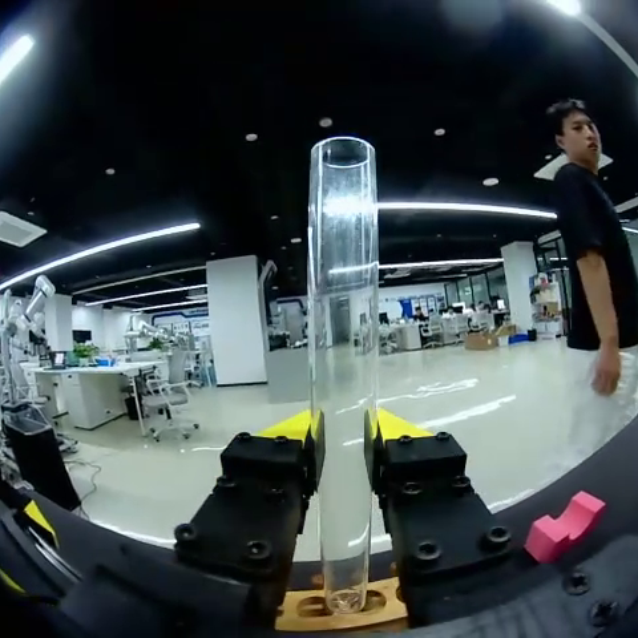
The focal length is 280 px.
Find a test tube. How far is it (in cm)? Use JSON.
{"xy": [344, 213], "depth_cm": 8.7}
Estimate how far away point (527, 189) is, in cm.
351.6
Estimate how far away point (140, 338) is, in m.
3.474
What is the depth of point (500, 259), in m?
5.416
